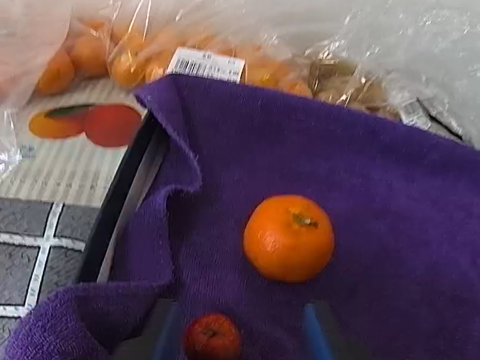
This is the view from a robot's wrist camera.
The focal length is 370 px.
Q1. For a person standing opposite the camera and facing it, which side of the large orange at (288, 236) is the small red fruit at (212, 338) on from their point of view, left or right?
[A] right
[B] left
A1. [A]

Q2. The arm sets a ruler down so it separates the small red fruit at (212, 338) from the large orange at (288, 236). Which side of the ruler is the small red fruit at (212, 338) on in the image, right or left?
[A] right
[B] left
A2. [B]

